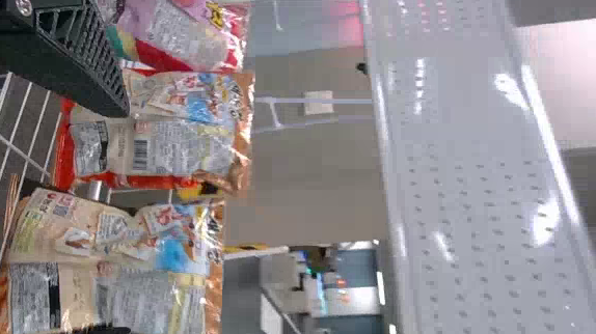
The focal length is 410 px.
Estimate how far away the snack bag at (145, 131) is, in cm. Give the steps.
Real size ~ 19.9 cm
Opposite edges: (61, 128), (249, 135)
Size in pixels = sqrt((249 - 61)**2 + (135 - 128)**2) = 188 px
Distance from the camera = focal length * real size / size in pixels = 410 * 19.9 / 188 = 43.4 cm
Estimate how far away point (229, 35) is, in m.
0.54
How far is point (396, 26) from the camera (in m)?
0.54
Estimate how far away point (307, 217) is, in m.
1.99
